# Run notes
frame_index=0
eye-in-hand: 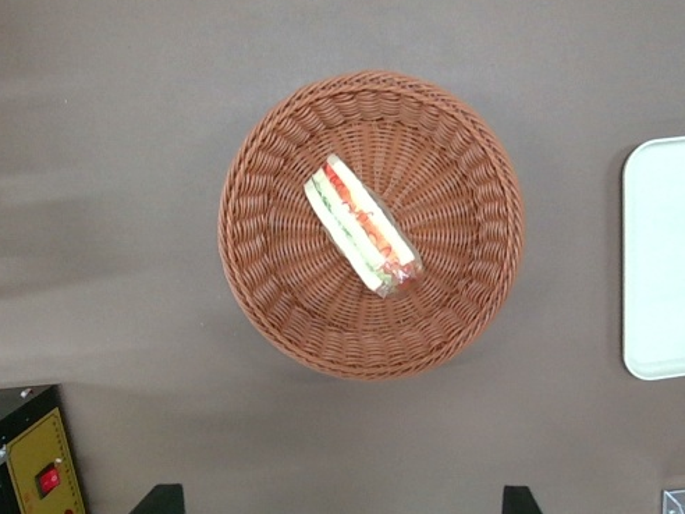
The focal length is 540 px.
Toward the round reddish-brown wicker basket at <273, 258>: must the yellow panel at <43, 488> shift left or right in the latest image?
right
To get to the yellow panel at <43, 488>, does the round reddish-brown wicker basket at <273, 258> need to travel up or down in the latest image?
down
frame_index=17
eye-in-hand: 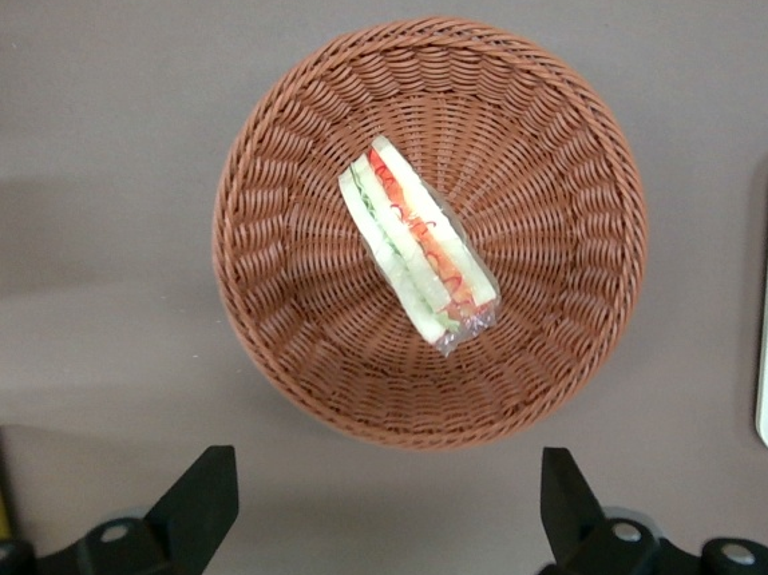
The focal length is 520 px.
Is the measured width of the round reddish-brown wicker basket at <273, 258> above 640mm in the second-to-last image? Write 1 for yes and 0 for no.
0
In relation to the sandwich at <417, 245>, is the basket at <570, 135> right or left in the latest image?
right
